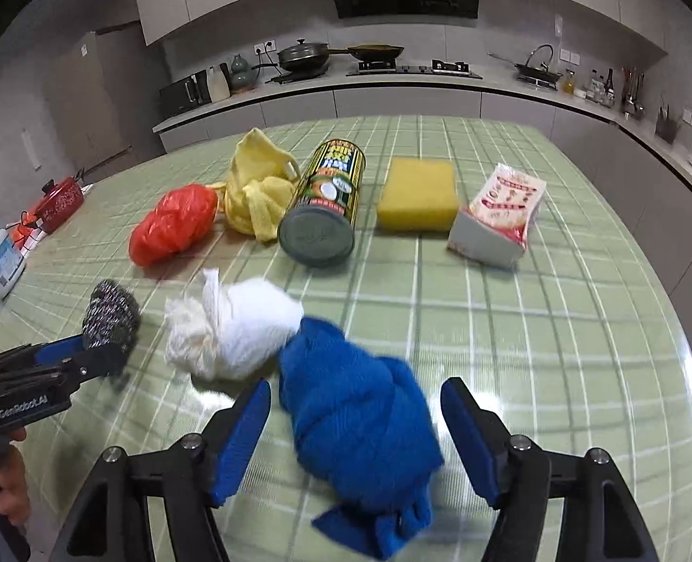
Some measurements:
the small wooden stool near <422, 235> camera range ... Not found
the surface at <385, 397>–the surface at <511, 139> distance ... 448mm
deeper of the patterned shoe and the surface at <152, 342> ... Patterned shoe not visible
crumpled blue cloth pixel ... <356, 406>
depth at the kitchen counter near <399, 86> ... 1264mm
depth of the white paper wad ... 136mm
